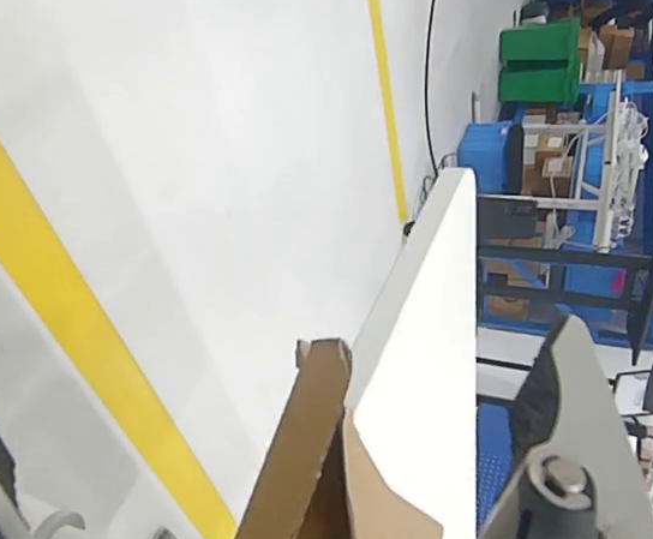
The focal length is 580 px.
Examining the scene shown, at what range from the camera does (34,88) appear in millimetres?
754

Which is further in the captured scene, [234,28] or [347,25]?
[347,25]

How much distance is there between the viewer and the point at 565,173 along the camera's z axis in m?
3.65

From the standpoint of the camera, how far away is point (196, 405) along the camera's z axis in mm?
1199

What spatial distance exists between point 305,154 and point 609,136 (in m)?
1.95

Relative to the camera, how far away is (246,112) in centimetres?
127.2

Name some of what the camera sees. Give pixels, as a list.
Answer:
- carton (304, 513)

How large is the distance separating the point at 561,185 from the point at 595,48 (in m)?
2.02

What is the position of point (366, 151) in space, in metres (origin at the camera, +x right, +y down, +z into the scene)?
(0.133, -0.396, 1.992)

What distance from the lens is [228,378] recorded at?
1.31 metres

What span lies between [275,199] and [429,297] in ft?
3.77

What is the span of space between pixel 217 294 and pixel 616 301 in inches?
86.48

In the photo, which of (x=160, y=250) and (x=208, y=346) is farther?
(x=208, y=346)

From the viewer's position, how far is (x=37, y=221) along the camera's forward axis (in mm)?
777

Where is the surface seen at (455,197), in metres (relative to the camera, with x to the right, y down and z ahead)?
(0.076, -0.043, 0.355)

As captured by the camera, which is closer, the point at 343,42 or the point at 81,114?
the point at 81,114

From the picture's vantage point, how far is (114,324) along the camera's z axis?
3.091ft

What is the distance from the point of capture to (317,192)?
1661 millimetres
